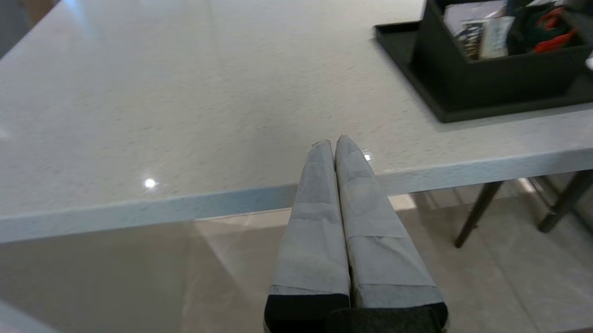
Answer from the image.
- In three-dimensional space, how far apart are pixel (214, 81) and pixel (211, 179)? [mm] No need to be exact. Return JSON.
- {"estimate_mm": 188}
- farther from camera: pixel (182, 6) or pixel (211, 179)? Return JSON.
- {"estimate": "pixel (182, 6)"}
- How distant is pixel (134, 113) from pixel (270, 81)? [mm] No need to be exact. Return JSON.
- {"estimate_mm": 183}
- What's the z-distance of pixel (214, 81) from the camera? [mm] No need to be exact. Return JSON.
- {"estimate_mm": 469}
